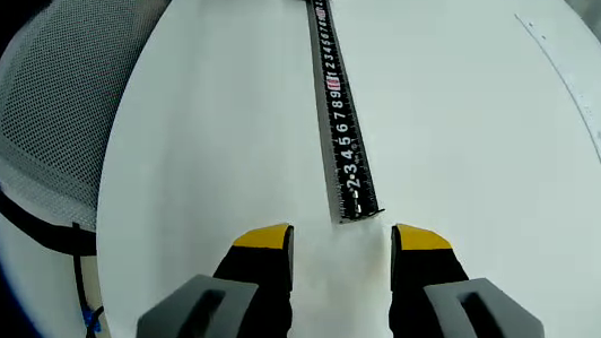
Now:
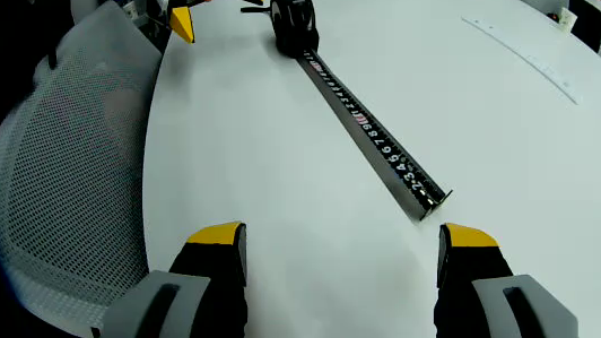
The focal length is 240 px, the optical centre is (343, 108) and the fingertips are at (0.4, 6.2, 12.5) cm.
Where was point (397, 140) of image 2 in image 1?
[358, 121]
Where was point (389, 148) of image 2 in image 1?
[346, 127]
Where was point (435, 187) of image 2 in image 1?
[371, 194]
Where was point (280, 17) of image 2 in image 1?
out of view
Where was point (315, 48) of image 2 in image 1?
out of view
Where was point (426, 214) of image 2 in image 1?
[345, 221]
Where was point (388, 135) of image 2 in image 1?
[352, 111]
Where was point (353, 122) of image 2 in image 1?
[322, 85]
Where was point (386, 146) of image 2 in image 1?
[344, 124]
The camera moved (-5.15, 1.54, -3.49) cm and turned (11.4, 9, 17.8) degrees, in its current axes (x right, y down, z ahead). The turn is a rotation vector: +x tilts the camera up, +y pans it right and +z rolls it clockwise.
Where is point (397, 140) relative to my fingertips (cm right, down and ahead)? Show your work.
Same point in image 1: (358, 121)
Lens distortion: small
With the camera's turn undone = (358, 121) rotated by (-11.4, -9, -17.8) degrees = (332, 170)
Shift in x = 332 - 397 = -65 px
Pixels from centre = 332 - 343 = -11 px
Depth = (focal length × move right - pixels from centre × move ahead) / shift = (240 × (-5.15) - (-11) × (-3.49)) / (-65) = (-1236 - 38.39) / (-65) = -1274.39 / (-65) = 19.6 cm
Right of the camera = (x - centre x) × depth / focal length = (397 - 343) × 19.6 / 240 = 4.4 cm
Down from the camera = (y - centre y) × depth / focal length = (140 - 108) × 19.6 / 240 = 2.6 cm
Offset = (right, down, depth) - fingertips = (4.4, 2.6, 19.6) - (0.4, 6.2, 12.5) = (4.0, -3.6, 7.1) cm
Would closing now pinch that exact spot? no
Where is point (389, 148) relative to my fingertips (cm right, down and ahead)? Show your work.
Same point in image 1: (346, 127)
Lens distortion: small
With the camera's turn undone = (346, 127) rotated by (-11.4, -9, -17.8) degrees = (322, 180)
Shift in x = 322 - 389 = -67 px
Pixels from centre = 322 - 343 = -21 px
Depth = (focal length × move right - pixels from centre × move ahead) / shift = (240 × (-5.15) - (-21) × (-3.49)) / (-67) = (-1236 - 73.29) / (-67) = -1309.29 / (-67) = 19.5 cm
Right of the camera = (x - centre x) × depth / focal length = (389 - 343) × 19.5 / 240 = 3.7 cm
Down from the camera = (y - centre y) × depth / focal length = (148 - 108) × 19.5 / 240 = 3.2 cm
Offset = (right, down, depth) - fingertips = (3.7, 3.2, 19.5) - (0.4, 6.2, 12.5) = (3.3, -3.0, 7.0) cm
Would closing now pinch that exact spot? no
